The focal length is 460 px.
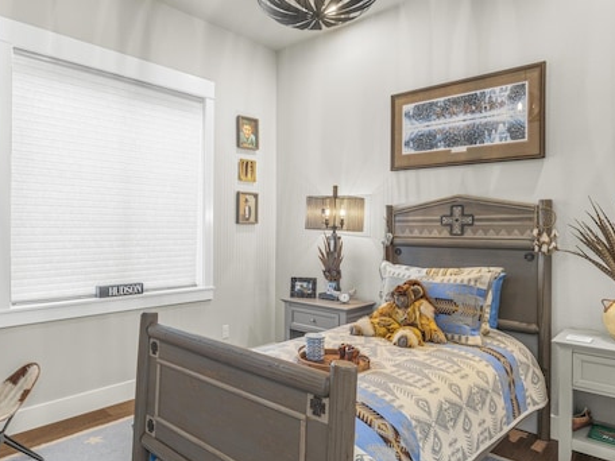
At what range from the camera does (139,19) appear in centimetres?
334

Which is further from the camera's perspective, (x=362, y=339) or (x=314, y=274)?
(x=314, y=274)

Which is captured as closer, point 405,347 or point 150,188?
point 405,347

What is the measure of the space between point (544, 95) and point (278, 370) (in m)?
2.50

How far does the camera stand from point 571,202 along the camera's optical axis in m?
2.89

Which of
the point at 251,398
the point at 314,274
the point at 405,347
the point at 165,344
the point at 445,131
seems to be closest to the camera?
the point at 251,398

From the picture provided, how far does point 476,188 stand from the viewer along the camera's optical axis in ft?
10.6

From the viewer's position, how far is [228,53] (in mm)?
4009

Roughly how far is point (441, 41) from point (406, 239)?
1431 millimetres

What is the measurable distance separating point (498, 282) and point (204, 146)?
2.43 meters

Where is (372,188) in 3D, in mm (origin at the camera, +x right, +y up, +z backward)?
(514, 339, -3776)

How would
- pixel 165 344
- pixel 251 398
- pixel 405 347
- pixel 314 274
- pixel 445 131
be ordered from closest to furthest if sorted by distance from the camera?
pixel 251 398, pixel 165 344, pixel 405 347, pixel 445 131, pixel 314 274

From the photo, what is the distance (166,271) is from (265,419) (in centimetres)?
231

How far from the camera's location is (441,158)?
3372mm

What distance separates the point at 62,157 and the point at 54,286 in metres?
0.87

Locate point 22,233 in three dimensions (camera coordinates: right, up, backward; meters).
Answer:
(-1.80, -0.02, -2.74)

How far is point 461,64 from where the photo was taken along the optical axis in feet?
10.9

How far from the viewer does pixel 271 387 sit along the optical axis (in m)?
1.50

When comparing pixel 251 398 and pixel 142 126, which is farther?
pixel 142 126

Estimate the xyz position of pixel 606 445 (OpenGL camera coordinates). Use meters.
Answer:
(1.50, -1.09, -2.45)

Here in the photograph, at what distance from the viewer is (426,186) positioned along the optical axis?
137 inches

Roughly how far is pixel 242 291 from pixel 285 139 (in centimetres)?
149

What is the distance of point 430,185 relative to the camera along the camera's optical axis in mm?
3452
